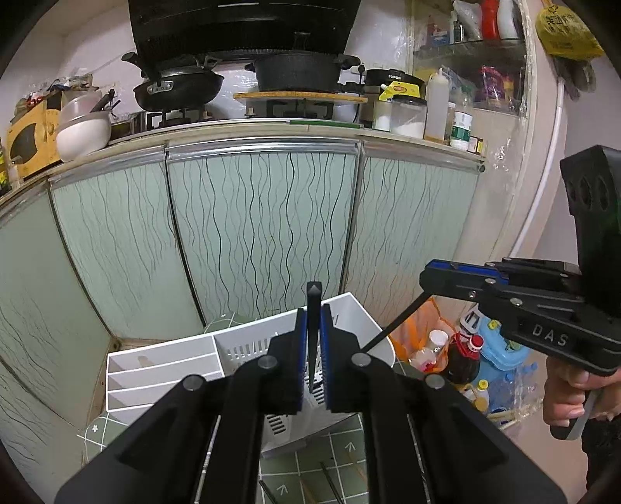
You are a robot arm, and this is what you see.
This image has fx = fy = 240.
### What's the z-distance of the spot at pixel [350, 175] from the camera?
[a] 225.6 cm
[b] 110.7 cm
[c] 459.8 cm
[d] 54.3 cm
[d] 54.3 cm

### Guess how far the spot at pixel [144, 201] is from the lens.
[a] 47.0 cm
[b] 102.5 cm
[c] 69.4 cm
[a] 47.0 cm

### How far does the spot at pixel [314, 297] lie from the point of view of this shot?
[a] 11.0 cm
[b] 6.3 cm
[a] 11.0 cm

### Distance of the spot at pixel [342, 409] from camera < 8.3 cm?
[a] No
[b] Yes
[b] Yes

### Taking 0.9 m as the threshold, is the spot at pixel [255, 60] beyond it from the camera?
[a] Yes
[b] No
[b] No

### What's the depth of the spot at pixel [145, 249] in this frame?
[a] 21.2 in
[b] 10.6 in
[a] 21.2 in

